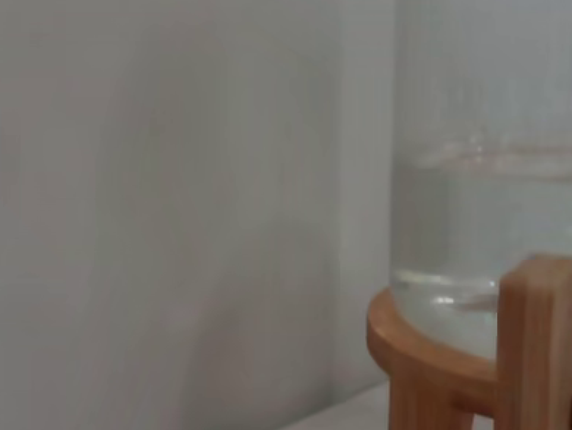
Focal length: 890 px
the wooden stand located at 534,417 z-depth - 24.0 centimetres
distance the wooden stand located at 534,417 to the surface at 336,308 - 25.4 centimetres
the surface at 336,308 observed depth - 49.1 centimetres
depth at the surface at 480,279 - 29.4 centimetres
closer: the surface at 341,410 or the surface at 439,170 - the surface at 439,170
